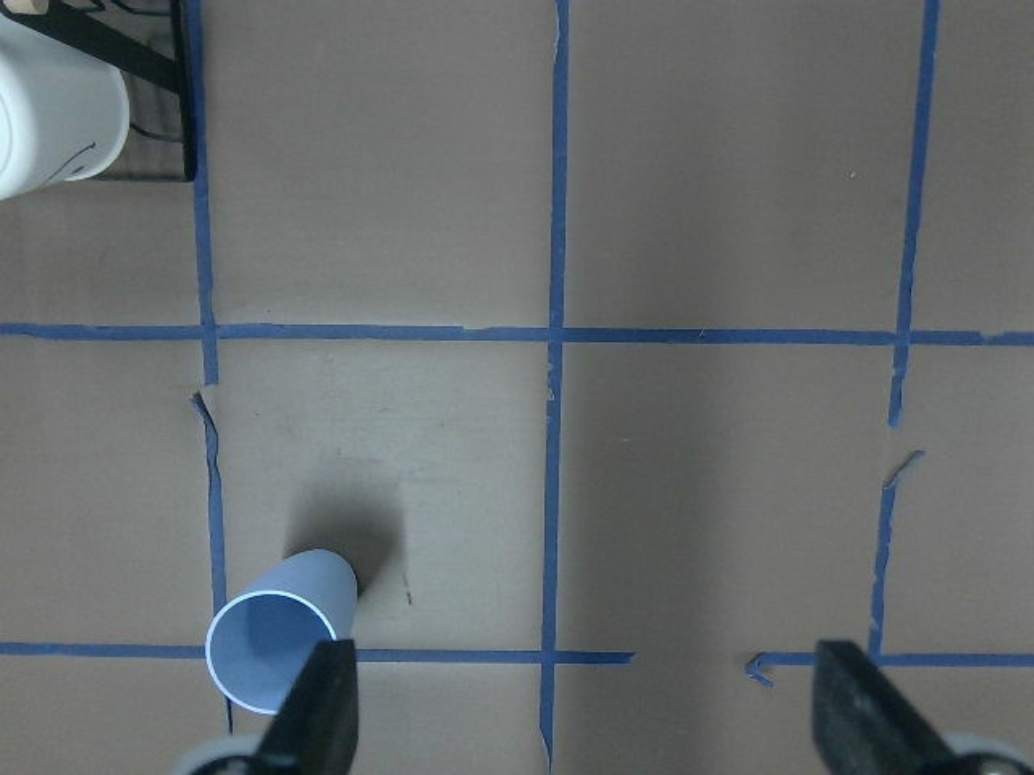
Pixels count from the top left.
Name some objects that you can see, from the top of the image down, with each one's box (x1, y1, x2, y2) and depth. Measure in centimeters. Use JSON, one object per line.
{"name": "black metal rack", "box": [0, 0, 197, 181], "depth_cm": 48.8}
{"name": "white cylindrical container", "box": [0, 15, 129, 199], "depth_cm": 37.5}
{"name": "white cylindrical container", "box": [205, 549, 357, 714], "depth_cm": 49.6}

